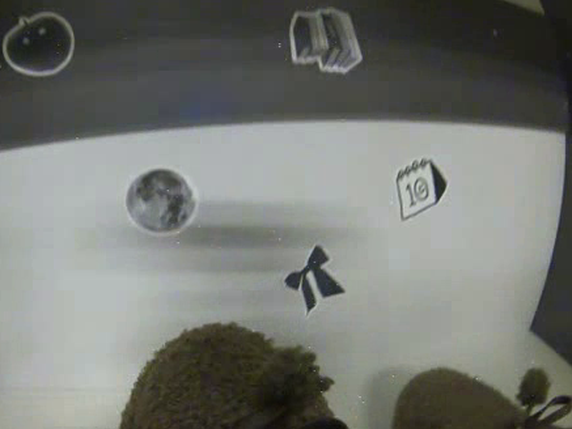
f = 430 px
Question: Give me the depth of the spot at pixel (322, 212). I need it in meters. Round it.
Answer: 0.27 meters

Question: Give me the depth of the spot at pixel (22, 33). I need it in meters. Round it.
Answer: 0.19 meters

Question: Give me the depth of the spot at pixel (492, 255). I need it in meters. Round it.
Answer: 0.32 meters

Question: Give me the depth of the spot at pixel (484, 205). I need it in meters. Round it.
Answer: 0.31 meters

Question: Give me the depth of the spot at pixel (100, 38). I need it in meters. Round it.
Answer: 0.20 meters

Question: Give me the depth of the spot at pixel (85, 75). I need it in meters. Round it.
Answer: 0.20 meters

